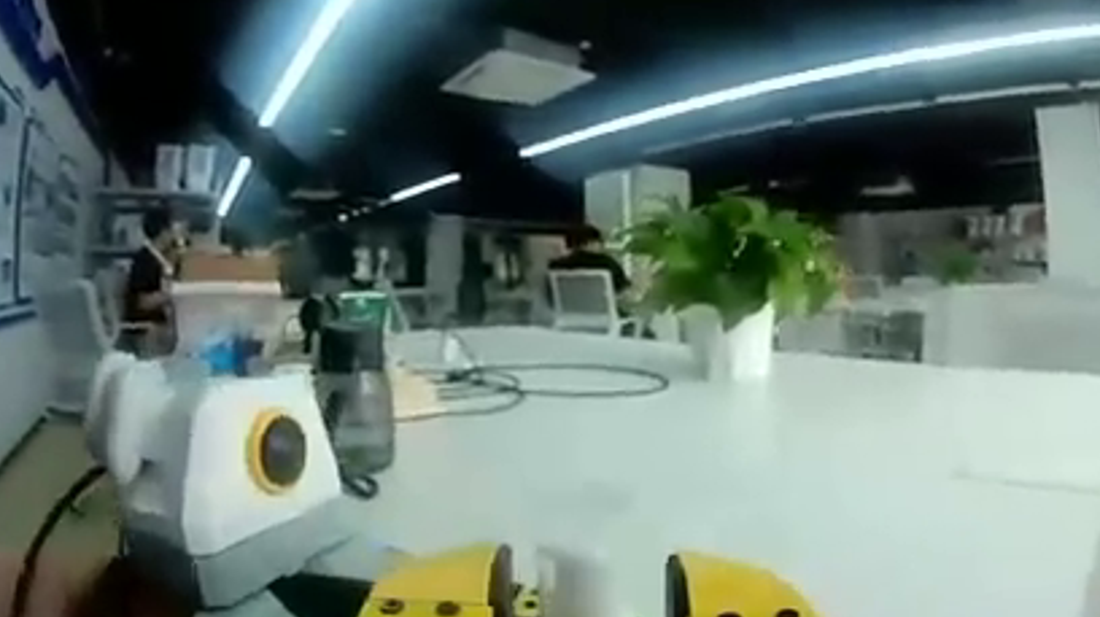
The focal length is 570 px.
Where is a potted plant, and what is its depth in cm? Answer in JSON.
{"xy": [734, 262], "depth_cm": 87.3}
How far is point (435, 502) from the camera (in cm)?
41.0
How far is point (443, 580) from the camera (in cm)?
8.4
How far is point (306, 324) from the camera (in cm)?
107.7
